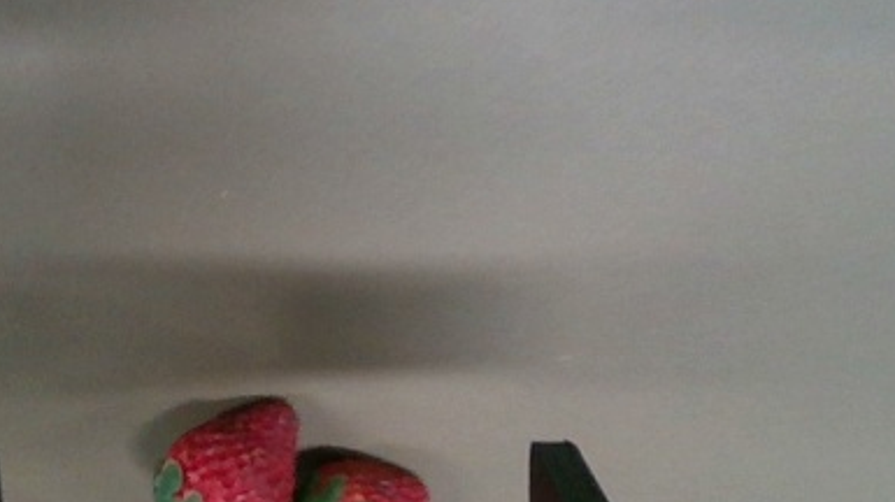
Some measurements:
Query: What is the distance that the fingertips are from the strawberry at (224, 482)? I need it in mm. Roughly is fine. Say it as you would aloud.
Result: Fifty-two millimetres.
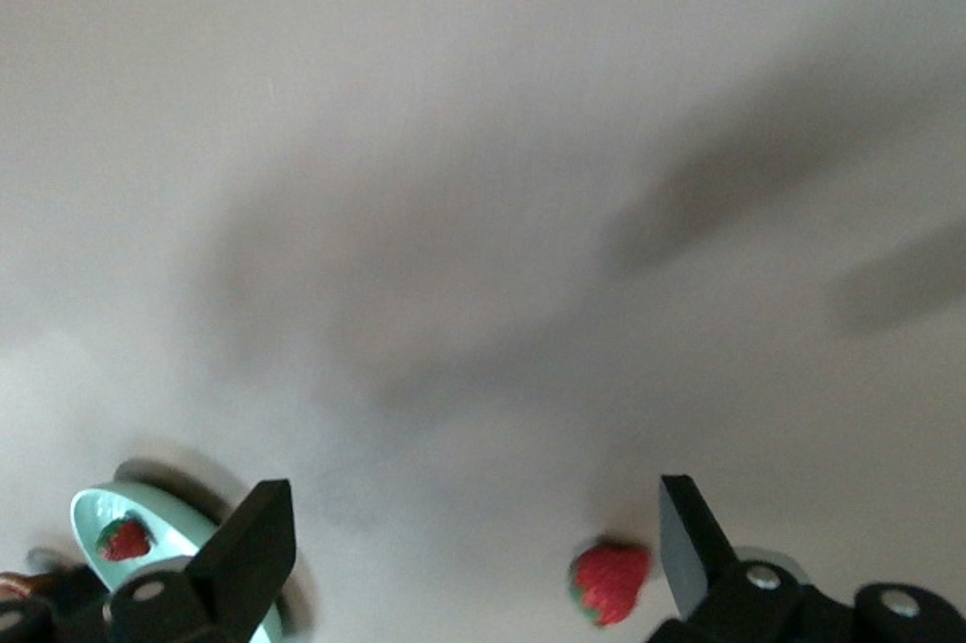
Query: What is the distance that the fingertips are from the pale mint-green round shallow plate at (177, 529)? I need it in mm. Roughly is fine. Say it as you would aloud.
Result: Three hundred fifty-six millimetres.
